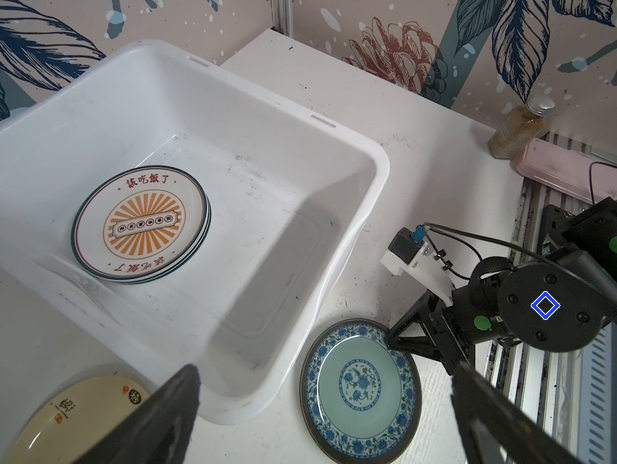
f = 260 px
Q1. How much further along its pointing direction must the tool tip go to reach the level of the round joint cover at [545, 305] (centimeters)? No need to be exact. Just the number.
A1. 8

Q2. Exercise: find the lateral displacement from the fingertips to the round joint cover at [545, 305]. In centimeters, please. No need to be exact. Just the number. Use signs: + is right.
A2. +16

